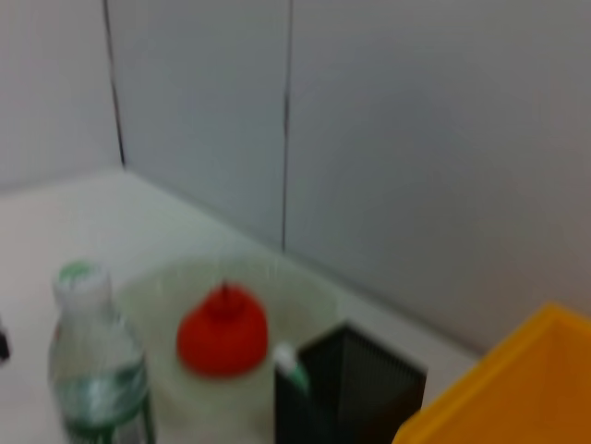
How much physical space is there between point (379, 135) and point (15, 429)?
409 mm

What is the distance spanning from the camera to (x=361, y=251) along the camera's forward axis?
0.605 meters

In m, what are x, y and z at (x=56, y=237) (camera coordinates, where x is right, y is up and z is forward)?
(-0.338, -0.019, 0.779)

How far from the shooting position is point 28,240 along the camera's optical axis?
767mm

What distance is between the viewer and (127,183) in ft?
3.155

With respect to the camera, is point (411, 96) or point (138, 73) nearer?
point (411, 96)

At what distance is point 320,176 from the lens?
0.615 m

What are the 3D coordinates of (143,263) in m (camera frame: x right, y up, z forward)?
(-0.204, -0.051, 0.724)

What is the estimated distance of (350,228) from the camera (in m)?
0.608

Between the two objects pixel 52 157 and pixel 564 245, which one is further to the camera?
pixel 52 157

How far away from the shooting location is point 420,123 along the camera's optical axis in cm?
50.2

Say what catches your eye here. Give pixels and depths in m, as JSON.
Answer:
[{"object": "bottle", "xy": [97, 389], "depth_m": 0.352}]

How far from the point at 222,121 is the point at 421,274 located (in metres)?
0.328

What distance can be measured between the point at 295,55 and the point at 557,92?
273 millimetres

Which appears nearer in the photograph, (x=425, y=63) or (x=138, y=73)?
(x=425, y=63)

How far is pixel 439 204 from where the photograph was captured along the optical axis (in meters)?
0.515

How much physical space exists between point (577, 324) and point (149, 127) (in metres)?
0.652

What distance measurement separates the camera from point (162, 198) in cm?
90.6
